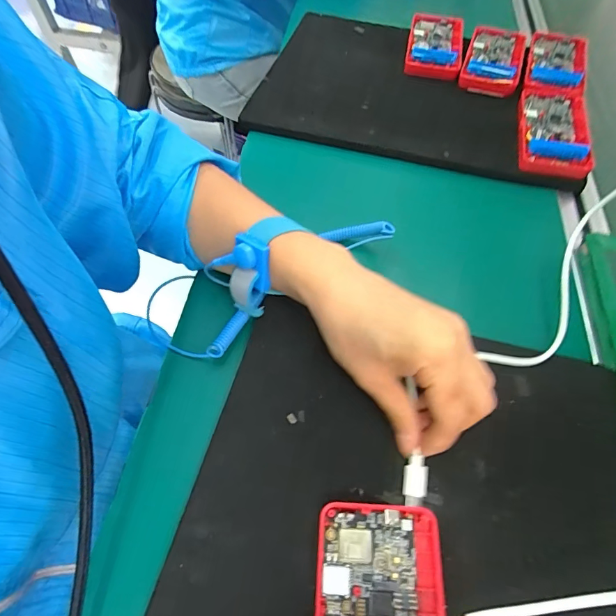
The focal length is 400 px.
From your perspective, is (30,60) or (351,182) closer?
(30,60)

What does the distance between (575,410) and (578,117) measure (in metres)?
0.31

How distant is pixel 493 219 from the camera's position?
1.309ft

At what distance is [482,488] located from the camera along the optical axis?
0.746 ft

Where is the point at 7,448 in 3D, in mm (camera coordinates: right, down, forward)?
(-129, 60, 172)

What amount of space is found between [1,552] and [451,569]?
213 millimetres

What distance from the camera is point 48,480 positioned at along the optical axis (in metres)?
0.19

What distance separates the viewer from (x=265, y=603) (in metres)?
0.20

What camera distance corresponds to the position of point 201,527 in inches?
8.52

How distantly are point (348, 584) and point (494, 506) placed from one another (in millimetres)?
94

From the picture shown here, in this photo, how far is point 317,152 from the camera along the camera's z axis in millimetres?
412

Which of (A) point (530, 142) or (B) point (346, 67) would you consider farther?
(B) point (346, 67)

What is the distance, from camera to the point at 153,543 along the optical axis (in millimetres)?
255

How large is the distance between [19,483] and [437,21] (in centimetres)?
62.0

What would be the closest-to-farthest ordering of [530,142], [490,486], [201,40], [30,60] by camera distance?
[30,60]
[490,486]
[530,142]
[201,40]

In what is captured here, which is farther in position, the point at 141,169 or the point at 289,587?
the point at 141,169

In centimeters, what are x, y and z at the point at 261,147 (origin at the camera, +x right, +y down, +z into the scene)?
(-4.9, -16.9, 43.3)

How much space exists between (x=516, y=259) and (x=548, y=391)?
185mm

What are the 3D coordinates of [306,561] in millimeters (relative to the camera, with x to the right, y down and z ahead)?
(0, 134, 204)

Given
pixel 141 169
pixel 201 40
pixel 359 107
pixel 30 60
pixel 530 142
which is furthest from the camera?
pixel 201 40

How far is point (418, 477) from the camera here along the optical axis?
0.737 feet

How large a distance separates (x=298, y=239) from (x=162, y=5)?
30.19 inches

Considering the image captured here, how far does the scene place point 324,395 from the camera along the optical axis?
26.1cm
